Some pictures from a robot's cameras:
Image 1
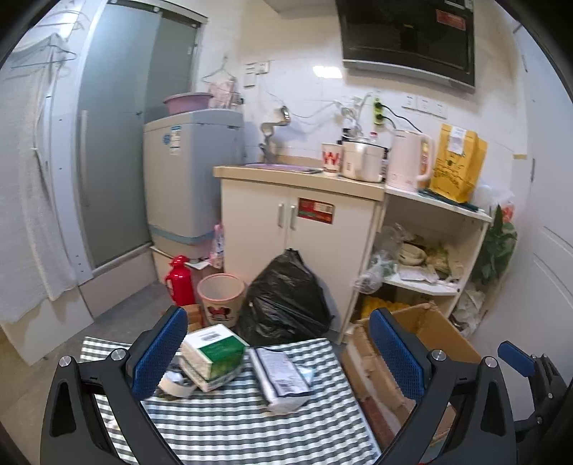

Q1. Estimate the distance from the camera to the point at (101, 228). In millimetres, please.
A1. 954

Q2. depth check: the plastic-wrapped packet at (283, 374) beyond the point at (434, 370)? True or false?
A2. true

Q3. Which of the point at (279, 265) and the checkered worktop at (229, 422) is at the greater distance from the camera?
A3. point at (279, 265)

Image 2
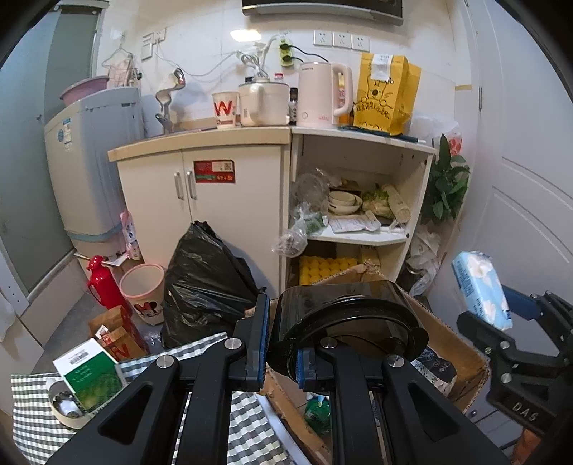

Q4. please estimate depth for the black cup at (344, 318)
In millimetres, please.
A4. 79

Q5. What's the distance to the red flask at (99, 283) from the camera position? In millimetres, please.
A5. 744

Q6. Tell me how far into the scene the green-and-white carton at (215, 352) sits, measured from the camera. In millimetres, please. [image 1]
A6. 305

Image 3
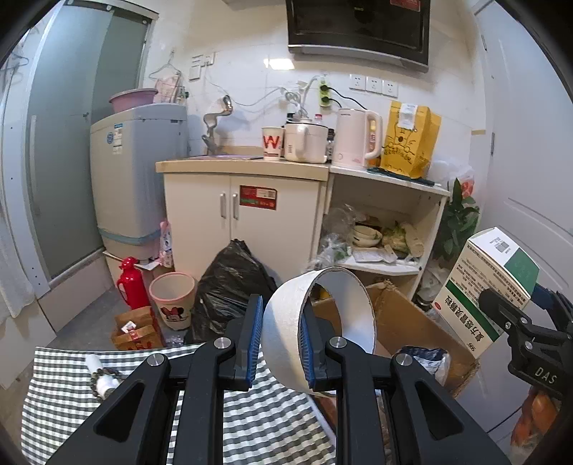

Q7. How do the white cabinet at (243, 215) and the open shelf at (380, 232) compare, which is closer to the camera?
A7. white cabinet

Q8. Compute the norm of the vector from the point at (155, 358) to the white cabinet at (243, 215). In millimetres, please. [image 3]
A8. 800

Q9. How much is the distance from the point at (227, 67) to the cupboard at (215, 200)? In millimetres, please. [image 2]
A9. 693

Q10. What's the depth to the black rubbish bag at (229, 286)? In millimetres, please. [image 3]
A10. 826

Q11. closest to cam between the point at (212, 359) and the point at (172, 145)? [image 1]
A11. point at (212, 359)

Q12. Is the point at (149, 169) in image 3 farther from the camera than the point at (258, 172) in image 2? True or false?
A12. true

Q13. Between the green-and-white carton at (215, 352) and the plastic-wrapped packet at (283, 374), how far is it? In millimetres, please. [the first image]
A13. 117

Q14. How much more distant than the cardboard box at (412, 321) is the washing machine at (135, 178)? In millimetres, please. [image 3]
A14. 450

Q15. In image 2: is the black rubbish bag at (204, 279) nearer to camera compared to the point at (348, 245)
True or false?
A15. true

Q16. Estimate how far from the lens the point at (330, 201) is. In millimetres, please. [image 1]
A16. 791

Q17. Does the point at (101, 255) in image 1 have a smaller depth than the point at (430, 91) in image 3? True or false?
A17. false

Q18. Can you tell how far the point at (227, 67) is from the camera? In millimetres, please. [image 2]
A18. 769

